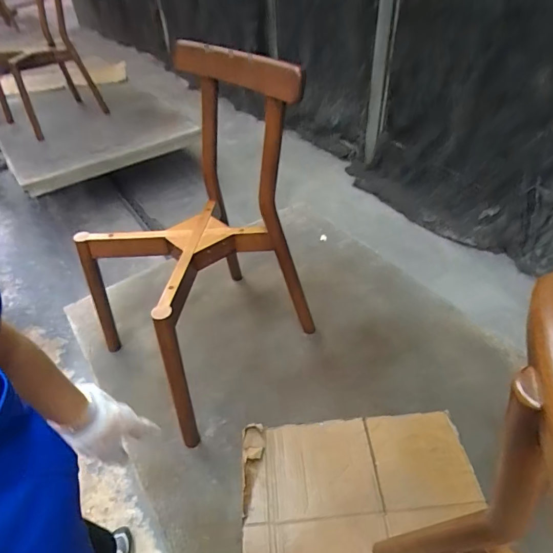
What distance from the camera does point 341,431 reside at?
3.352 feet

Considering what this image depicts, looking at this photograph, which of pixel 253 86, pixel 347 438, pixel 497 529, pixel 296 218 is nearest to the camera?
pixel 497 529

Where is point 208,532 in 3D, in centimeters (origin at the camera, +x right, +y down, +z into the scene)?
(-14.8, 55.8, 89.0)

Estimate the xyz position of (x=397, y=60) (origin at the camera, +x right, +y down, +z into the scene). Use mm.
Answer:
(593, -1064, 2008)

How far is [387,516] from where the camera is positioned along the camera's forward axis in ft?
2.914

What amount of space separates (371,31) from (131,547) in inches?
93.69

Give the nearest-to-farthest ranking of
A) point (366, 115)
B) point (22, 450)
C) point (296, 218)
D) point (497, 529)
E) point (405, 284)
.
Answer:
point (22, 450), point (497, 529), point (405, 284), point (296, 218), point (366, 115)

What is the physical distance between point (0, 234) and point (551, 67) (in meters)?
2.841

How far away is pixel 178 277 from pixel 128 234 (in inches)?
8.64

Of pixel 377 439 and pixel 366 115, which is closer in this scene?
pixel 377 439

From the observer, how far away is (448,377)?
113.4 centimetres

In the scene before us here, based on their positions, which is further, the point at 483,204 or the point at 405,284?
the point at 483,204

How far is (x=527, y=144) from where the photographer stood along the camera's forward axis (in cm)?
175.2

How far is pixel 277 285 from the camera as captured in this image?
1.517 meters

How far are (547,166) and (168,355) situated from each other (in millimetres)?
1749

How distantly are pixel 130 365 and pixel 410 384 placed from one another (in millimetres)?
835

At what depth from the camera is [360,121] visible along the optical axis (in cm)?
244.3

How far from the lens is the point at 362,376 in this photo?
44.96 inches

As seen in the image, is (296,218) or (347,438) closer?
(347,438)

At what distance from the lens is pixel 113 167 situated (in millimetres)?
2191

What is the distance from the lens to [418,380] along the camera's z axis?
1.143m

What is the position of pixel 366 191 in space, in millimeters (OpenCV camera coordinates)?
(538, -511, 2446)

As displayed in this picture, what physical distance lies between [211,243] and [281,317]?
392 millimetres
